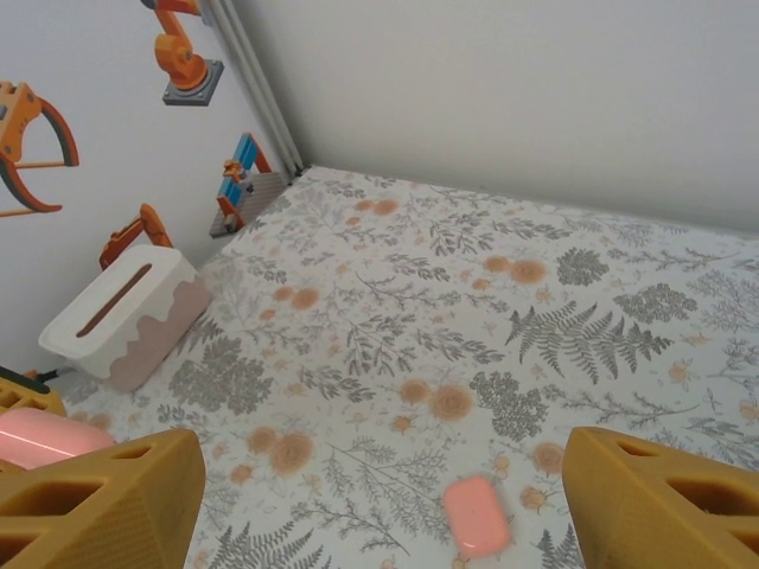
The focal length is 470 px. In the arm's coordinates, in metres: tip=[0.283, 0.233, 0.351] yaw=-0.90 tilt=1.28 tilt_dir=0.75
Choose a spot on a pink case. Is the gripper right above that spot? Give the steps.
Pink case: pixel (478, 522)
Where the gripper would land: below the picture
Gap right in the picture ≈ -0.008 m
Gap up in the picture ≈ 0.094 m
Picture right, in the arm's axes = (cos(yaw), sin(yaw)) = (cos(-0.90), sin(-0.90)) = (0.622, -0.783)
Picture up, in the arm's axes = (-sin(yaw), cos(yaw)) = (0.783, 0.622)
Move = gap right · picture right + gap up · picture up = -0.008 · (0.622, -0.783) + 0.094 · (0.783, 0.622) = (0.069, 0.065) m
New position = tip + move = (0.283, 0.233) + (0.069, 0.065) = (0.352, 0.298) m
Distance to move = √(0.069² + 0.065²) = 0.095 m
Lined up (within 0.02 m)? 0.095 ≥ 0.02, so no
